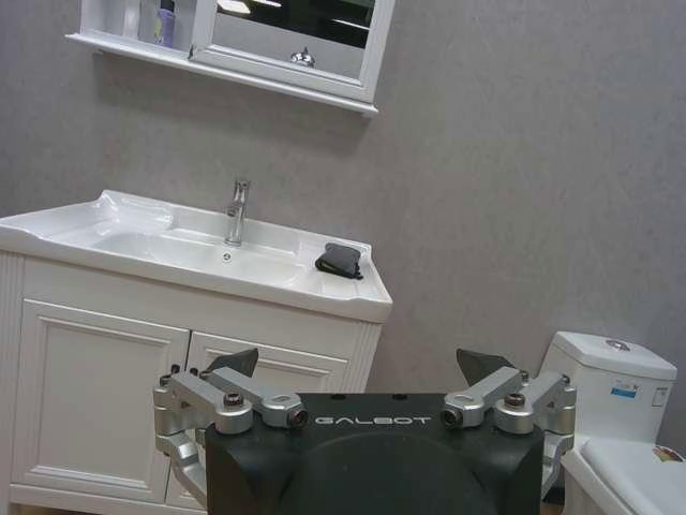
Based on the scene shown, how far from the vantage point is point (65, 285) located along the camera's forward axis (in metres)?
0.804

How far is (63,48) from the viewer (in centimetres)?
110.6

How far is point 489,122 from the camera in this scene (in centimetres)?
119.2

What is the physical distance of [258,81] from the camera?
1.034 metres

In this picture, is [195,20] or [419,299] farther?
[419,299]

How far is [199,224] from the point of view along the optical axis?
1204 mm

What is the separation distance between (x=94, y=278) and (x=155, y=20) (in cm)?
74.0

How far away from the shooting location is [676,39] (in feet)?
3.783

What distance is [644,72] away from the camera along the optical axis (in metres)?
1.172

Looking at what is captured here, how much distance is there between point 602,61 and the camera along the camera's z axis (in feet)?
3.812

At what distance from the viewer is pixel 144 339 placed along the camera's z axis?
840 mm

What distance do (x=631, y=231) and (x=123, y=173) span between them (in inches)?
60.81

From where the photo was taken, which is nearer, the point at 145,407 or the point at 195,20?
the point at 145,407

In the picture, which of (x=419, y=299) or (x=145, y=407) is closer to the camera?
(x=145, y=407)

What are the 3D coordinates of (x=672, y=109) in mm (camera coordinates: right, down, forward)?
(979, -438, 1199)

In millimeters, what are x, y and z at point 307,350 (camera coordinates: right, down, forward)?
(-61, 185, 854)

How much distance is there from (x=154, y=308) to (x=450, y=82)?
3.172ft

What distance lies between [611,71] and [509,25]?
1.074ft

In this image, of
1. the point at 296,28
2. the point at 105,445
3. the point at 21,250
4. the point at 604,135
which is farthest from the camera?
the point at 604,135

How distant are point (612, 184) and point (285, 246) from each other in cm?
100.4

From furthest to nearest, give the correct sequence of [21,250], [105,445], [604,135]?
[604,135], [105,445], [21,250]

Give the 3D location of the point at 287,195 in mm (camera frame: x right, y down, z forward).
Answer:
(-144, -189, 1223)

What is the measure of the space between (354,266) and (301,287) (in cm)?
15.6
